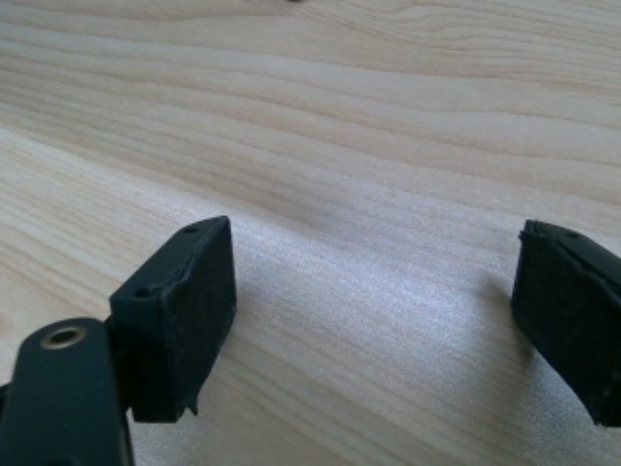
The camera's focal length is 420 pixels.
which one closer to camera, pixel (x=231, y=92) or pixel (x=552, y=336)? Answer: pixel (x=552, y=336)
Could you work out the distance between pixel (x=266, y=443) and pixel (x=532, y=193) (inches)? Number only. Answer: 3.8
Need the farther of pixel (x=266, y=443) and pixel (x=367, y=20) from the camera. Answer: pixel (x=367, y=20)
